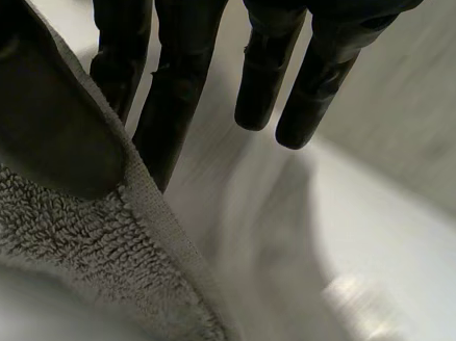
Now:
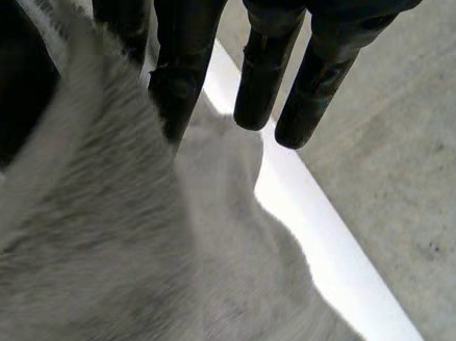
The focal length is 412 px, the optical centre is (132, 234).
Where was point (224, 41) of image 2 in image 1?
hidden
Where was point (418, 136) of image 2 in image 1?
[381, 54]
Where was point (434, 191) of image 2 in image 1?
[417, 95]
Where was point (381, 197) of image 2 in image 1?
[371, 119]
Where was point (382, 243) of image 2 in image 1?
[390, 159]
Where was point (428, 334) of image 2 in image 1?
out of view
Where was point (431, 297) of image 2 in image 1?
out of view
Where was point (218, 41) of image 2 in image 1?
hidden
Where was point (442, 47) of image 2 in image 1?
out of view
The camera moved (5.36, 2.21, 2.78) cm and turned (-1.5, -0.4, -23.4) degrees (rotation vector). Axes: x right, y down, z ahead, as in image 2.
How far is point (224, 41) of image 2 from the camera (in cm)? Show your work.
Same point in image 1: hidden, so can't triangulate
Depth ≈ 77.1 cm
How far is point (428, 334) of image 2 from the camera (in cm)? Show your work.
Same point in image 1: out of view, so can't triangulate
Depth ≈ 54.1 cm
